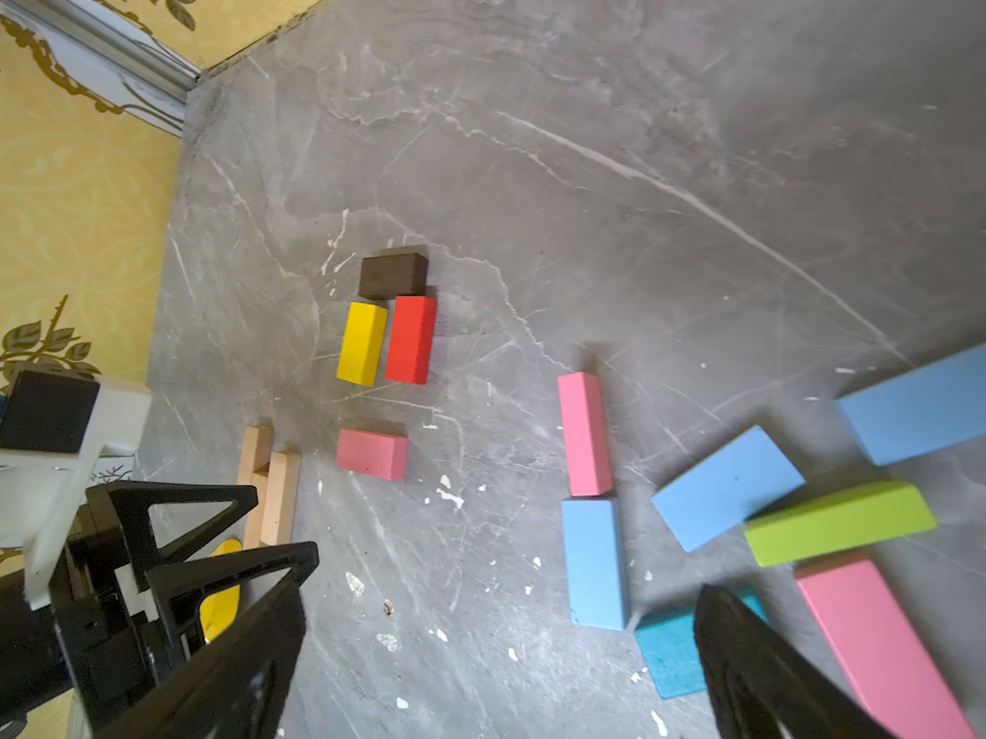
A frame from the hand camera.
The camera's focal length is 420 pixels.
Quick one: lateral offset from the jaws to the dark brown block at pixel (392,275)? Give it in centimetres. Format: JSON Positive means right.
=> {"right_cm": -7.7}
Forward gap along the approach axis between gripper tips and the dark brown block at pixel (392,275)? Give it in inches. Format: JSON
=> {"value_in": 10.0}
